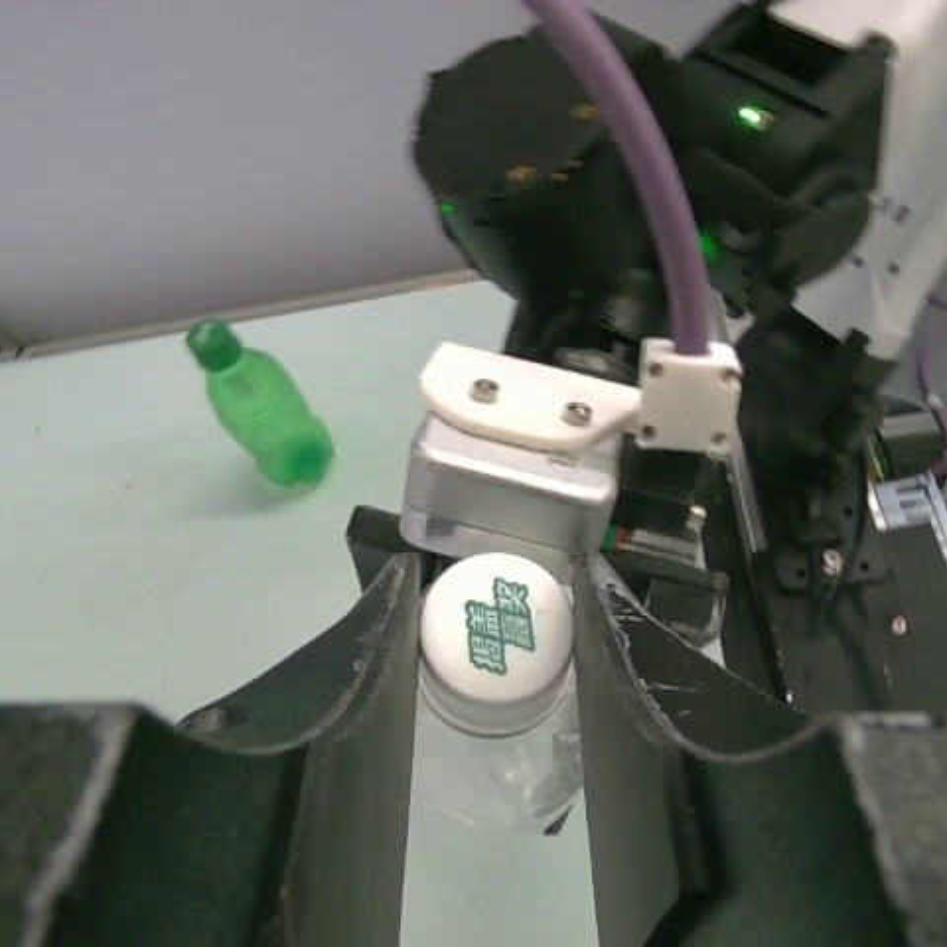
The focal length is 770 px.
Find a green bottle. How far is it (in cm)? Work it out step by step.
Position in the image: (261, 409)
Endpoints: (224, 427), (291, 378)
Size in the image = √((291 - 224)² + (427 - 378)²) = 83 px
True size ≈ 5.9 cm
Depth = focal length × true size / size in the image = 770 × 5.9 / 83 = 54.7 cm
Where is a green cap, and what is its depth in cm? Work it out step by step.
Position in the image: (214, 344)
Endpoints: (199, 322), (227, 365)
Size in the image = √((227 - 199)² + (365 - 322)²) = 51 px
True size ≈ 3.2 cm
Depth = focal length × true size / size in the image = 770 × 3.2 / 51 = 48.3 cm
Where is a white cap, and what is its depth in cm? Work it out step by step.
Position in the image: (498, 622)
Endpoints: (420, 642), (574, 646)
Size in the image = √((574 - 420)² + (646 - 642)²) = 154 px
True size ≈ 2.0 cm
Depth = focal length × true size / size in the image = 770 × 2.0 / 154 = 10.0 cm
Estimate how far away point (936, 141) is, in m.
0.36
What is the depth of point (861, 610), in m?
0.48
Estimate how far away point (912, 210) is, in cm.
37.7
